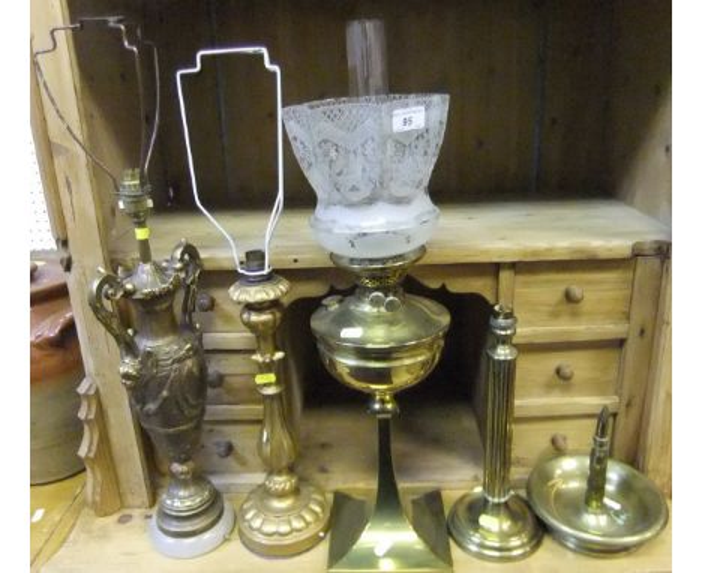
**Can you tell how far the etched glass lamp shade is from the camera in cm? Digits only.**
109

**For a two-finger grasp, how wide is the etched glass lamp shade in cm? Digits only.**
19

